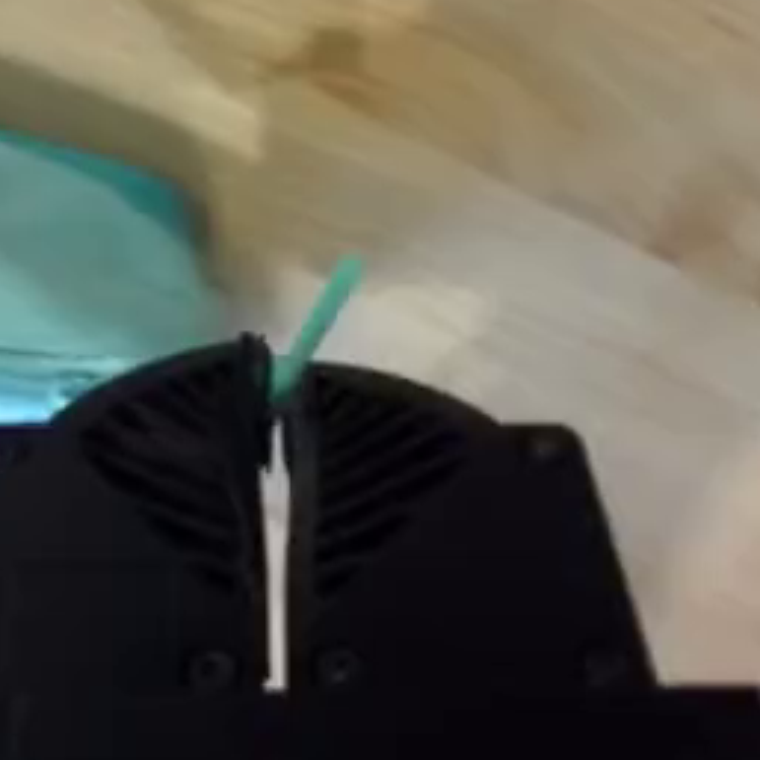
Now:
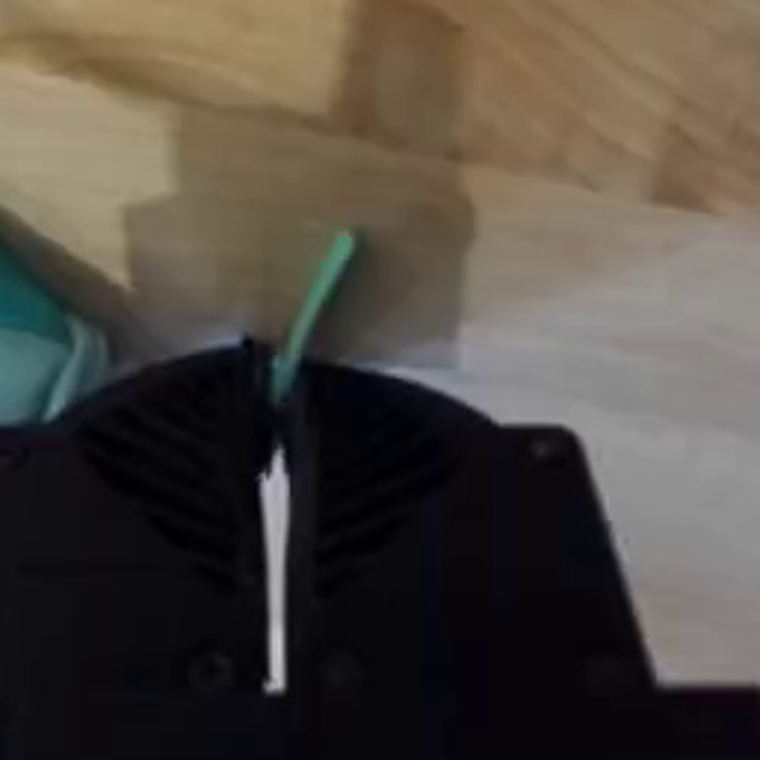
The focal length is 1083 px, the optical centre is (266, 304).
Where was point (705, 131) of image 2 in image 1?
[690, 212]
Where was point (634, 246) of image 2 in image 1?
[630, 277]
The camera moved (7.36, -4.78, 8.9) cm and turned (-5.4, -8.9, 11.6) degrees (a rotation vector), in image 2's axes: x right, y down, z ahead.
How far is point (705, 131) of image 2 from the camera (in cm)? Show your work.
Match in image 1: (690, 212)
Lens distortion: small
Without the rotation = (690, 212) rotated by (5.4, 8.9, -11.6) degrees = (865, -13)
Shift in x = 865 − 705 = 160 px
Pixels from centre = 865 − 266 = 599 px
Depth = (focal length × move right − pixels from centre × move ahead) ÷ shift = (1083 × 7.36 − 599 × 8.9) ÷ 160 = (7970.88 − 5331.1) ÷ 160 = 2639.78 ÷ 160 = 16.5 cm
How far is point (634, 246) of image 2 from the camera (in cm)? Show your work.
Match in image 1: (630, 277)
Lens distortion: small
Without the rotation = (630, 277) rotated by (5.4, 8.9, -11.6) degrees = (808, 73)
Shift in x = 808 − 634 = 174 px
Pixels from centre = 808 − 266 = 542 px
Depth = (focal length × move right − pixels from centre × move ahead) ÷ shift = (1083 × 7.36 − 542 × 8.9) ÷ 174 = (7970.88 − 4823.8) ÷ 174 = 3147.08 ÷ 174 = 18.1 cm
